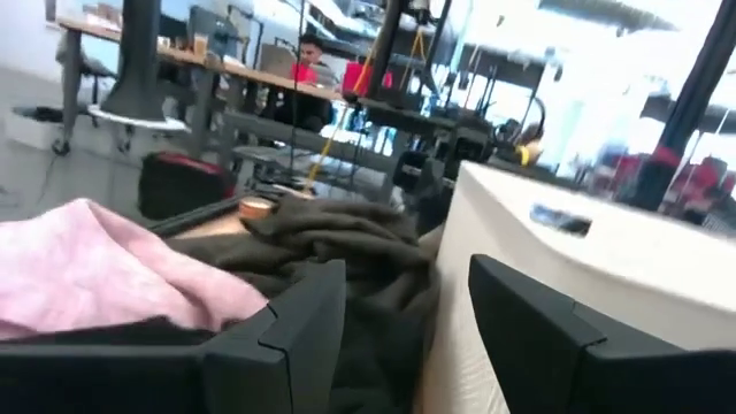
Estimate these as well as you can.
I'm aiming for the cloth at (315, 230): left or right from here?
Left.
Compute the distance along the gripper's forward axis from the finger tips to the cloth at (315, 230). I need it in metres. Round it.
0.27 metres.
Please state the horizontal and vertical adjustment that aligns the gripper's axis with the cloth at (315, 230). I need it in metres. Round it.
Left by 0.07 metres / down by 0.10 metres.
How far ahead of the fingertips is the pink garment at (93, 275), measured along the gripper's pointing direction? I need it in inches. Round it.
4 inches.
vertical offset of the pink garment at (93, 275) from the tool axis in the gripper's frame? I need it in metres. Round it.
Down by 0.06 metres.
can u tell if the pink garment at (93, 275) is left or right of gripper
Left.
